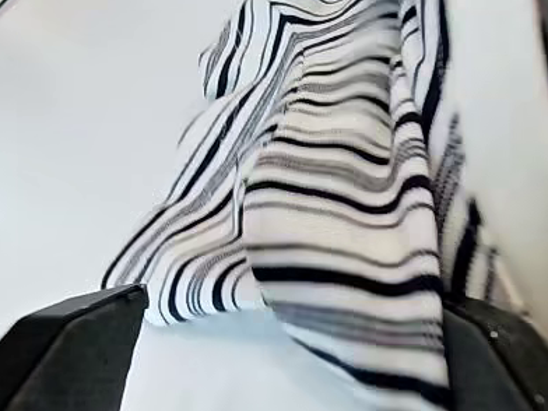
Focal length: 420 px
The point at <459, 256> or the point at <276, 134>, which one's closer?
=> The point at <459, 256>, it seems.
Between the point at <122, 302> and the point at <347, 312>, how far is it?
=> I'd say 48 millimeters.
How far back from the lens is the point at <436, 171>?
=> Its depth is about 99 millimeters.
